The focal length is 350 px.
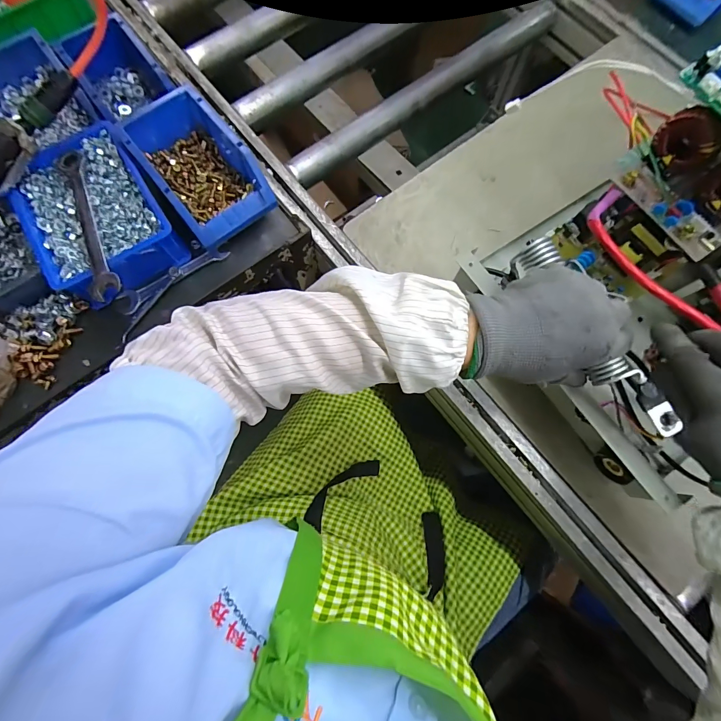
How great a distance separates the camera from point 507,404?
1.437ft

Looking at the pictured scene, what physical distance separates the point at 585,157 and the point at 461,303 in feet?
1.530

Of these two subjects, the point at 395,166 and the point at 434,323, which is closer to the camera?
the point at 434,323

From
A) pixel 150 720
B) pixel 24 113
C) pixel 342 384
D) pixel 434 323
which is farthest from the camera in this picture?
pixel 24 113

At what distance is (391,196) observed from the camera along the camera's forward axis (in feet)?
1.695

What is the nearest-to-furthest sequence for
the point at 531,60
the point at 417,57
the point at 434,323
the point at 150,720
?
the point at 150,720, the point at 434,323, the point at 531,60, the point at 417,57

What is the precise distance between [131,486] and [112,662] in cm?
6.8

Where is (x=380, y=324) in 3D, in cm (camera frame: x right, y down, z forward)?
(1.3, -2.5, 24.3)

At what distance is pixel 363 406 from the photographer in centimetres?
56.5

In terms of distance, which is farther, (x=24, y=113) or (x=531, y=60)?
(x=531, y=60)

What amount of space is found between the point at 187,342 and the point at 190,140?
40.8cm

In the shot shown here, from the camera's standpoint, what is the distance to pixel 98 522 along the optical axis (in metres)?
0.152

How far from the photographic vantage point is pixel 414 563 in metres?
0.461

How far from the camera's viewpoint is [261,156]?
529 millimetres

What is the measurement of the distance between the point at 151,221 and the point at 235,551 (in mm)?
402

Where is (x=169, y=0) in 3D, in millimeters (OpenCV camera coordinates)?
(-338, -638, 633)

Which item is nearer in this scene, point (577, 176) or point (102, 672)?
point (102, 672)

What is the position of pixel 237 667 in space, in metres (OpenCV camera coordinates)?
(-0.055, 0.138, 0.154)

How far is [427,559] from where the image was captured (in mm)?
479

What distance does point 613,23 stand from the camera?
612 mm

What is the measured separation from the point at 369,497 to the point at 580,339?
0.383 meters

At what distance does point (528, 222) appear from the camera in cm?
49.6

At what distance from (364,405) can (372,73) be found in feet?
3.654
